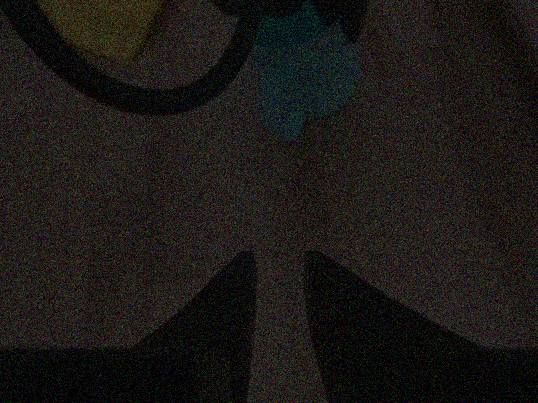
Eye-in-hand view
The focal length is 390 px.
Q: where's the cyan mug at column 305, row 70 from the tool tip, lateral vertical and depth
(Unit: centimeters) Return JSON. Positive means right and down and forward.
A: {"right_cm": 2.8, "down_cm": -4.5, "forward_cm": 18.3}
